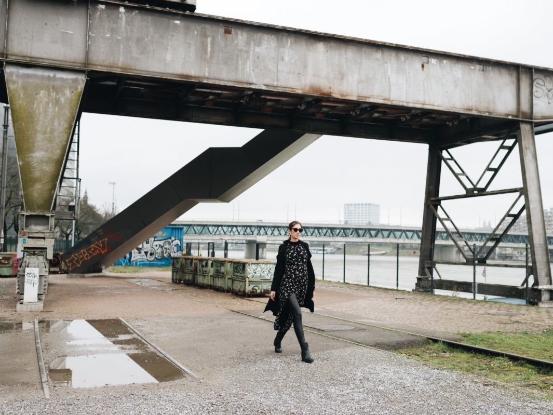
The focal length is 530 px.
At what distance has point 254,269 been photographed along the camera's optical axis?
17.5m

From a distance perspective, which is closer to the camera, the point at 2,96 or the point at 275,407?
the point at 275,407

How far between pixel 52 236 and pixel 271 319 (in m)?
5.77

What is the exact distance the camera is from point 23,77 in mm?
12865

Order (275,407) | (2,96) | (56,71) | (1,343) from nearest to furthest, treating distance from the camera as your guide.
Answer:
(275,407)
(1,343)
(56,71)
(2,96)

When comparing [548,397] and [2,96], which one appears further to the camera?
[2,96]

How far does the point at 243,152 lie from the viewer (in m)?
21.4

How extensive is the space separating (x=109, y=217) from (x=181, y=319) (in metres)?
64.7

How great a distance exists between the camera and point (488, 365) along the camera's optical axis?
7.42 meters

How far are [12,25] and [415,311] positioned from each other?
12427mm

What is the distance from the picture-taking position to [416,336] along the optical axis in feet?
31.0

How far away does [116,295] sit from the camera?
672 inches

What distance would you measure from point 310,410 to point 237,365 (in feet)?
6.97

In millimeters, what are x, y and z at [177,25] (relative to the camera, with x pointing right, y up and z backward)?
(-2576, 4763, -13954)

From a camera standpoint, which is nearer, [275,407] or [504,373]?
[275,407]

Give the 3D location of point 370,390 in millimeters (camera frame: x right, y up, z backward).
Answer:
(1072, -2090, -6033)

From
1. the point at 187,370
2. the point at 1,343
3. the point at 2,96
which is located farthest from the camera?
the point at 2,96

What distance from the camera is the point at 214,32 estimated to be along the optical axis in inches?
561

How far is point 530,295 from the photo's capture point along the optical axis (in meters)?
16.4

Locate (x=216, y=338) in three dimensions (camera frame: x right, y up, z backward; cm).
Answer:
(-105, -229, -927)

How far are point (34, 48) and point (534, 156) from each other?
15.0 metres

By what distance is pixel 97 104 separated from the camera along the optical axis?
16.8 metres

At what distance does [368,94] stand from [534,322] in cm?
763
